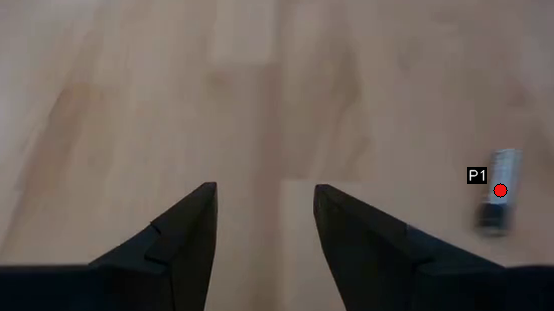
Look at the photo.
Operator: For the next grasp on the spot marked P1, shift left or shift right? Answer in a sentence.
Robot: In the photo, the spot marked P1 is found to the right of the gripper.
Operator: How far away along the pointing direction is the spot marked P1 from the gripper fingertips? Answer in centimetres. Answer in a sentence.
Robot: For the fingertips to be even with the spot marked P1, the arm must advance 4.1 centimetres.
